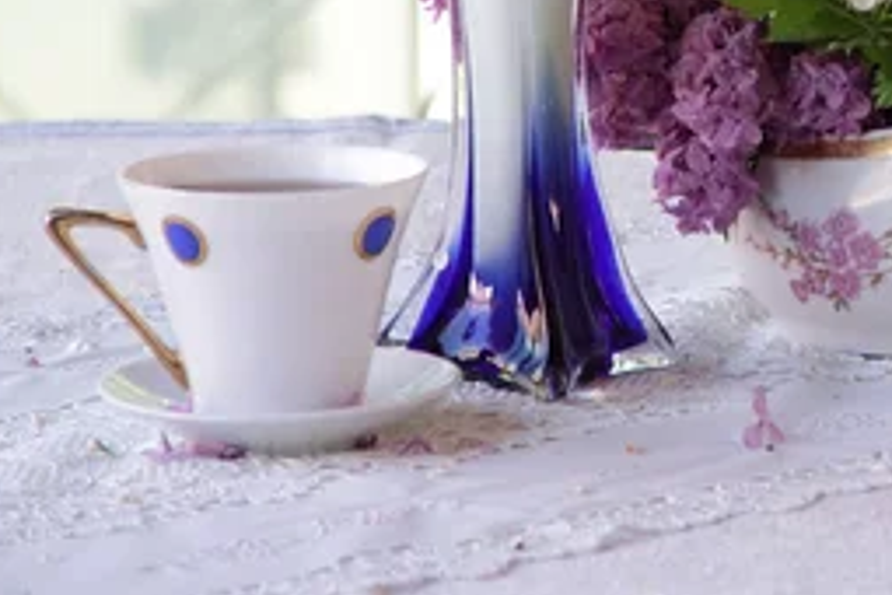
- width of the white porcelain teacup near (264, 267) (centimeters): 11
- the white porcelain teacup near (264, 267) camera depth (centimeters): 139
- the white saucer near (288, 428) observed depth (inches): 55
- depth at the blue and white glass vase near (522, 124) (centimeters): 150
